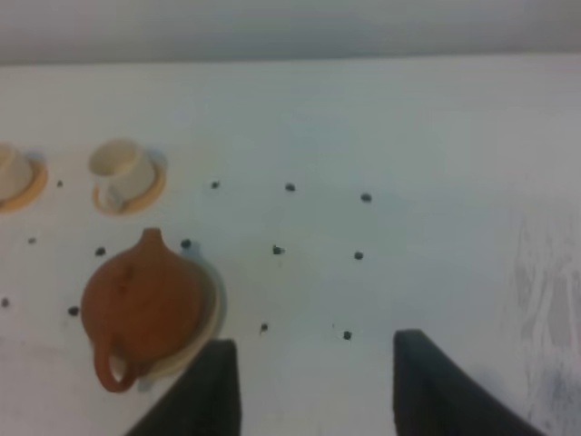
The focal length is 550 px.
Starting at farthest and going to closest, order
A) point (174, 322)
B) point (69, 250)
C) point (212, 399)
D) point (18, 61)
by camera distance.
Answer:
point (18, 61) → point (69, 250) → point (174, 322) → point (212, 399)

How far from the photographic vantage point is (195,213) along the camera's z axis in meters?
0.524

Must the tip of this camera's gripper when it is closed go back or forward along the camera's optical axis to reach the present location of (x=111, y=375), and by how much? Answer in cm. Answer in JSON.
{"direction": "forward", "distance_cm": 26.6}

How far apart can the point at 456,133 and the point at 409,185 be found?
3.01 inches

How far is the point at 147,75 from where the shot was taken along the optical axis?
2.205 ft

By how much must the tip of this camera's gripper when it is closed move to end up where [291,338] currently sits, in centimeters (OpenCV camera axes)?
(-0.3, 6.2, 30.7)

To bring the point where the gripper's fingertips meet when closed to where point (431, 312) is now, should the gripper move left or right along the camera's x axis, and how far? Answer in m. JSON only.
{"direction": "right", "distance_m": 0.103}

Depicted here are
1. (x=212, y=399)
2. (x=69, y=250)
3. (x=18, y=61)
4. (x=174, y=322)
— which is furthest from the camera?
(x=18, y=61)

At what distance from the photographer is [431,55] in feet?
1.965

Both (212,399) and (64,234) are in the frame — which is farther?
(64,234)

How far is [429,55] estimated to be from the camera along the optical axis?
599mm

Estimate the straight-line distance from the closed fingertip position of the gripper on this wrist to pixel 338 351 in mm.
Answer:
303

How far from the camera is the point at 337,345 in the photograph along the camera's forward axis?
0.417m

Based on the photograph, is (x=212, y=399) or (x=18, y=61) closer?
(x=212, y=399)

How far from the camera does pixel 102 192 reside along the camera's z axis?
0.524 m

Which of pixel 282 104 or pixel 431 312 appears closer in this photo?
pixel 431 312

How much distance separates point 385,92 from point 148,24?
311mm

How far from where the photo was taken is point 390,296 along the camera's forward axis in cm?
43.4

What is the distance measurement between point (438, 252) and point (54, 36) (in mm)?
577

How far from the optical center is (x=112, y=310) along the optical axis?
390mm

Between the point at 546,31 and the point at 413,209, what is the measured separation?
27.1 centimetres

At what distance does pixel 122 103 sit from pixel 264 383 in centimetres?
39.4

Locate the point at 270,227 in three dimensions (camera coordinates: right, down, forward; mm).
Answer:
(-19, 8, 497)

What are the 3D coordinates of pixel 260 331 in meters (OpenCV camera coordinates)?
(-0.025, 0.089, 0.435)

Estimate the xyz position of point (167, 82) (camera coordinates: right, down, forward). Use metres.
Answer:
(-0.148, -0.162, 0.657)

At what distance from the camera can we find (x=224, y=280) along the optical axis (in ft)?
1.544

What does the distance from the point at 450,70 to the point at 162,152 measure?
0.313m
